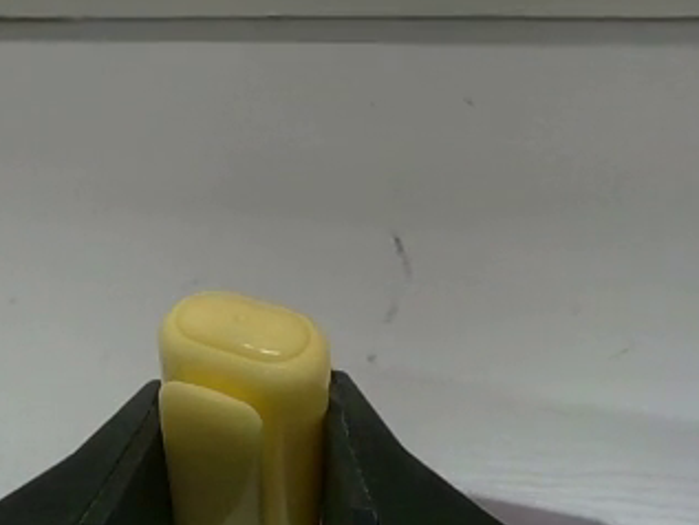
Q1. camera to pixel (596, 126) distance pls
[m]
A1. 0.397

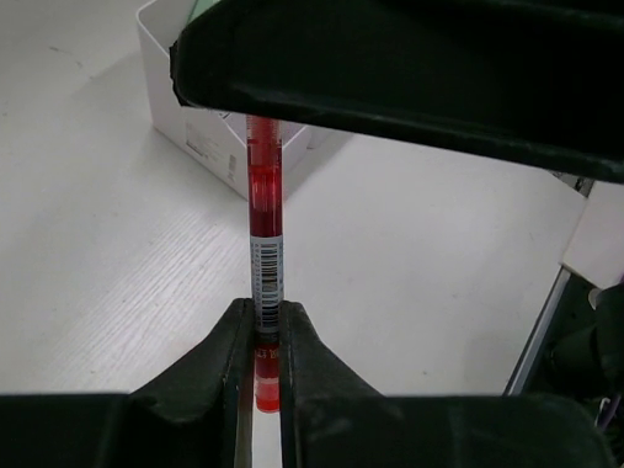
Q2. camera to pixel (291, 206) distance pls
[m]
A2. 0.492

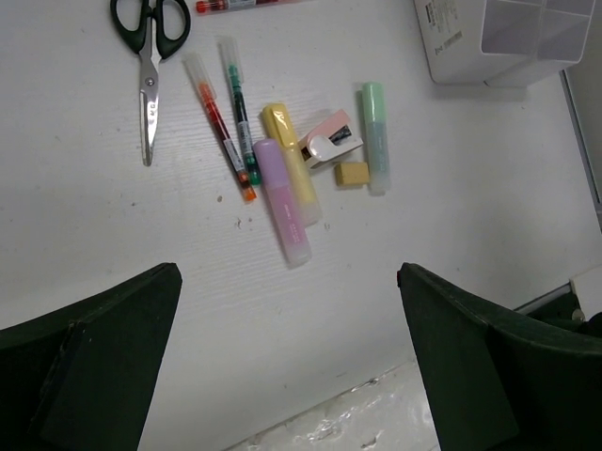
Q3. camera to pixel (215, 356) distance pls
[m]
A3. 0.309

